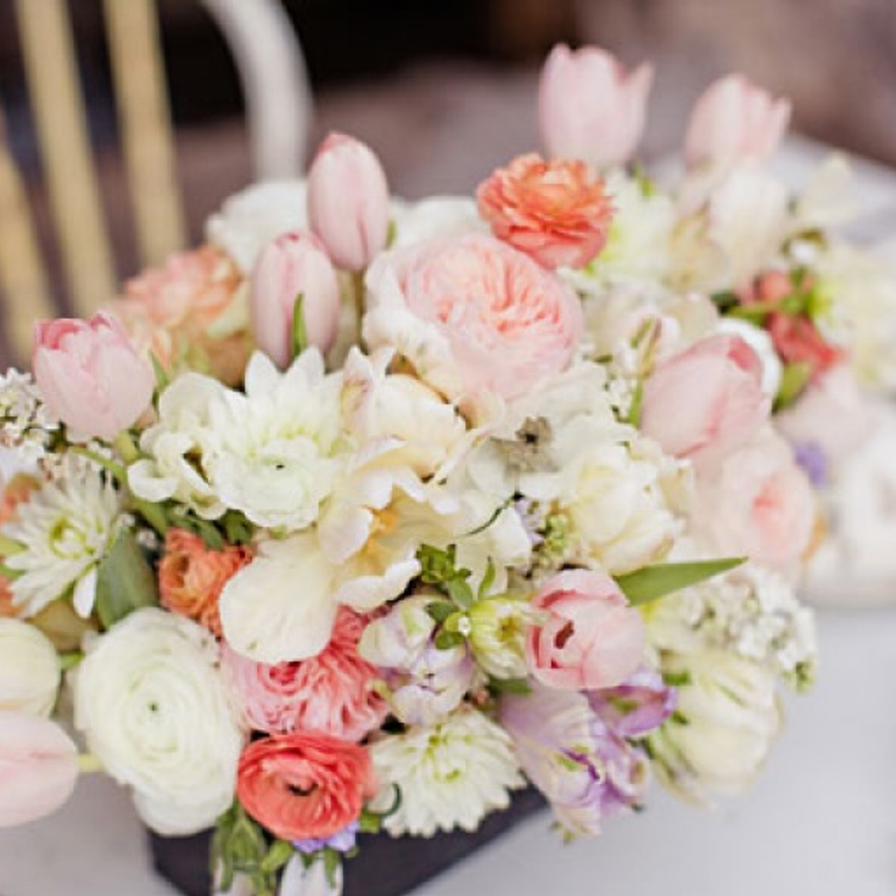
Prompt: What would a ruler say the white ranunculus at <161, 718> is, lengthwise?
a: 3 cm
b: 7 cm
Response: b: 7 cm

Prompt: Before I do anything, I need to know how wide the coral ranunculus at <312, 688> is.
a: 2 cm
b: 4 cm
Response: b: 4 cm

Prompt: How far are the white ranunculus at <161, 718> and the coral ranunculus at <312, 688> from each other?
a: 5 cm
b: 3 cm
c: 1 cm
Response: a: 5 cm

